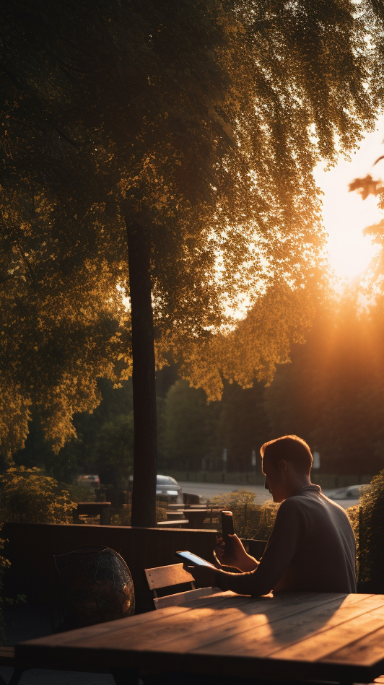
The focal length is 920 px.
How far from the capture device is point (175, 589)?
6.67 m

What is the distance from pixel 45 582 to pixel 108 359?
550 cm

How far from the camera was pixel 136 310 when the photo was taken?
1413cm

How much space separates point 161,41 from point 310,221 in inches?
288

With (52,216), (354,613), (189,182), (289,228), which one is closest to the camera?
(354,613)

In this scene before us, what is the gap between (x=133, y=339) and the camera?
1436 cm

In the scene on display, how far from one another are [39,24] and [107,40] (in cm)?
63

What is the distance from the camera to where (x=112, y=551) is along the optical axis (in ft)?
26.8

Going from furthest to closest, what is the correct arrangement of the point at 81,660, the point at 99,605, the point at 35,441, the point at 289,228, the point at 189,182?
the point at 35,441
the point at 289,228
the point at 189,182
the point at 99,605
the point at 81,660

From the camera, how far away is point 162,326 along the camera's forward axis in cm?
1572

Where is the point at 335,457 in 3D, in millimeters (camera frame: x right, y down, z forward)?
(11104, 8873, 71368)

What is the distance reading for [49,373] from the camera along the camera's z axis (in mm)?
17583

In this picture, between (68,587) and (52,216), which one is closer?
(68,587)

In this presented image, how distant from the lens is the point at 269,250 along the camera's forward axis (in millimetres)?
16011

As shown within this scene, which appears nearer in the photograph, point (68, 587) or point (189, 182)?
point (68, 587)

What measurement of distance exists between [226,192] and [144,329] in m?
3.27

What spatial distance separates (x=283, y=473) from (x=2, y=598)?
4.05 meters

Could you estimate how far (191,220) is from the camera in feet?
39.8

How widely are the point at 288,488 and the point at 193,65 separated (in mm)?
5330

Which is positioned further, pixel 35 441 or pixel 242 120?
pixel 35 441

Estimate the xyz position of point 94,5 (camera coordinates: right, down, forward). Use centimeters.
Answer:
(-90, -311, 832)

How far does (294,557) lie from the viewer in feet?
15.4

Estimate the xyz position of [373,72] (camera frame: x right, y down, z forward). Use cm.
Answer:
(297, -442, 1482)
